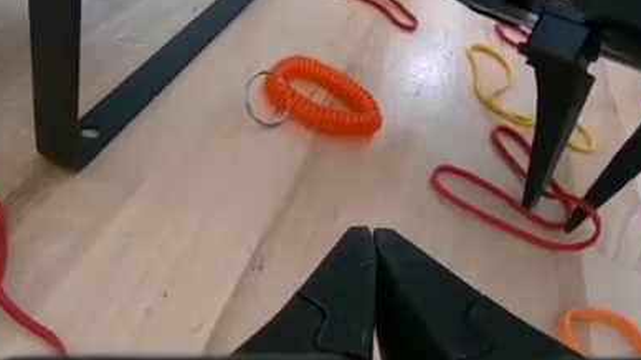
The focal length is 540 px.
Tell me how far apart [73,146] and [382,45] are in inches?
7.92

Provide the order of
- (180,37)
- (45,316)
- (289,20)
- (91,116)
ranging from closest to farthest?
(45,316) < (91,116) < (180,37) < (289,20)

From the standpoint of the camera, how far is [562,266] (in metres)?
0.24

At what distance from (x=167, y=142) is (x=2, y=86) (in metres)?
0.07

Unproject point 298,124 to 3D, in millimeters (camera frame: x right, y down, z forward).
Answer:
(-10, -26, 247)

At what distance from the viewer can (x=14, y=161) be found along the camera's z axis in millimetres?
183

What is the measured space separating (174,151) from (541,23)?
6.51 inches

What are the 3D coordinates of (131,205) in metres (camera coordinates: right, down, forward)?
(-0.066, 0.009, 0.187)

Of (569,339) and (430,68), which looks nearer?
(569,339)

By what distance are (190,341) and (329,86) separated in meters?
0.15

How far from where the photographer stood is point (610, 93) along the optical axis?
394mm

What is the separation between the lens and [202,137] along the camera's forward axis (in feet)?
0.73

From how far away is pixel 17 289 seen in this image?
0.15 m

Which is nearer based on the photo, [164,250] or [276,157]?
[164,250]

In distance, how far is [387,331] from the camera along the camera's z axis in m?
0.09

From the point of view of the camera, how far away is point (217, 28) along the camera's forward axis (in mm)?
276

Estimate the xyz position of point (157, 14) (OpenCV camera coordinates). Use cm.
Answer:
(-8.3, -8.4, 26.9)

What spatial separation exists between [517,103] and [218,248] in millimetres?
227

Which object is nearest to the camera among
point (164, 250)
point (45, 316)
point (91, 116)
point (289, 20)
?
point (45, 316)

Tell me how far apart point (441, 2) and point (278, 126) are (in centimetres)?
22.2

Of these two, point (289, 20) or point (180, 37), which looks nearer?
point (180, 37)

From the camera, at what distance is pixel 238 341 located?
0.17 metres

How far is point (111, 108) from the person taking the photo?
0.701ft
